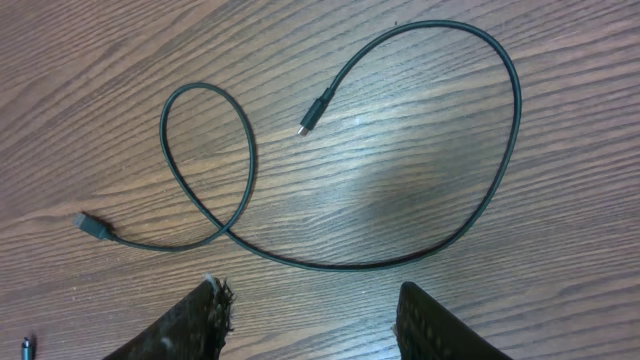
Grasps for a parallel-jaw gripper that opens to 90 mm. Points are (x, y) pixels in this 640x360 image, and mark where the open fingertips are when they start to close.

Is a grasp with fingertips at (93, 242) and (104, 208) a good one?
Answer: Yes

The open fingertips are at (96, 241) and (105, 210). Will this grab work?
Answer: Yes

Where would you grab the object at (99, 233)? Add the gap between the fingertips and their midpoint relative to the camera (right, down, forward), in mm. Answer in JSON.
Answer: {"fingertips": [[93, 241], [102, 208]], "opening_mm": 35, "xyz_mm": [-207, 44, 305]}

